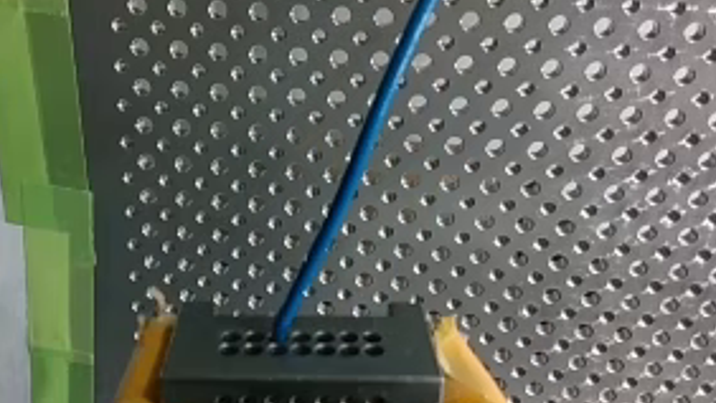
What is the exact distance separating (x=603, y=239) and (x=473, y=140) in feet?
0.283

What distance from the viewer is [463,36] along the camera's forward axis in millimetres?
370

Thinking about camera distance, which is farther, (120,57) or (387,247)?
(387,247)

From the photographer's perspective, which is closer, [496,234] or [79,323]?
[496,234]

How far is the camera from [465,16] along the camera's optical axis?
1.213 feet

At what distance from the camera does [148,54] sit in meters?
0.379

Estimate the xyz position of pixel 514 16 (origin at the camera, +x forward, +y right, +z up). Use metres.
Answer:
(0.370, 0.072, 0.086)

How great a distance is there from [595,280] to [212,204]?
0.207 meters

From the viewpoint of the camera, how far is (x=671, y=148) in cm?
38.7

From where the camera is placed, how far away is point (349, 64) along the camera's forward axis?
377mm

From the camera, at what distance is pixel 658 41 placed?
1.209 ft

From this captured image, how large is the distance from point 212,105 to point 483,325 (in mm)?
190

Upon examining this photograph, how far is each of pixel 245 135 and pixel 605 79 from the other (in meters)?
0.176

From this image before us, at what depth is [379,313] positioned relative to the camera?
1.406 feet

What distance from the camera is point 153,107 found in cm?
38.9

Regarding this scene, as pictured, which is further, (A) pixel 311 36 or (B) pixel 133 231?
(B) pixel 133 231

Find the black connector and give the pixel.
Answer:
(300,361)

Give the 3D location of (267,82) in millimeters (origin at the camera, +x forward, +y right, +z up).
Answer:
(382, -45, 60)
